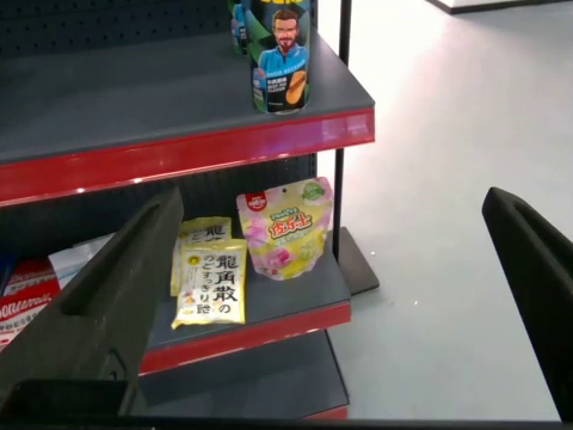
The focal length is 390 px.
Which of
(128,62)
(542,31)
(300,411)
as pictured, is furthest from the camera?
(542,31)

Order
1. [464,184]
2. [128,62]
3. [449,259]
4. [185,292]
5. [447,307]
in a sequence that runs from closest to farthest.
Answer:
[128,62] < [185,292] < [447,307] < [449,259] < [464,184]

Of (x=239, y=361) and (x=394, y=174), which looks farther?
(x=394, y=174)

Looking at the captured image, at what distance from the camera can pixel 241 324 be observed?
739 mm

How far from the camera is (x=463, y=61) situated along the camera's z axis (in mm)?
2590

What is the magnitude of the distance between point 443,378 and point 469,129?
1.39m

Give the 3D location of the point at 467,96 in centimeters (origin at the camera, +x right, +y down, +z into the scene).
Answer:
(106.8, -70.1, 229.4)

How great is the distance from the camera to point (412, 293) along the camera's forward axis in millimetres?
1397

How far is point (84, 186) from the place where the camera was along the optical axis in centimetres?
42.8

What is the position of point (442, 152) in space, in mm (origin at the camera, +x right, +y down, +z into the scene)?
(780, -313, 1951)

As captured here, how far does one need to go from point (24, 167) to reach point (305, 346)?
90.0 cm

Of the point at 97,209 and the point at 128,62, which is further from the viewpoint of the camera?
the point at 97,209

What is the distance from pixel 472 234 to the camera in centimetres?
158.3

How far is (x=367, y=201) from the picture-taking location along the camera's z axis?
5.667 feet

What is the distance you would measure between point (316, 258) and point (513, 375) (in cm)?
83.2

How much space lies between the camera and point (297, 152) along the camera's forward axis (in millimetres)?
464

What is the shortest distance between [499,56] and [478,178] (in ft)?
4.38

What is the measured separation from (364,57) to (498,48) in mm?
976

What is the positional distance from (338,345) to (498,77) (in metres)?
2.10

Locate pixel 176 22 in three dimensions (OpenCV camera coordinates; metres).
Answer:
(-0.174, -0.306, 0.634)

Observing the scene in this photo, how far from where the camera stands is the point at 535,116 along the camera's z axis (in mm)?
2153

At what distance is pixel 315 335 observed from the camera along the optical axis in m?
1.16

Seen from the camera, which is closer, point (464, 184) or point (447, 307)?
point (447, 307)
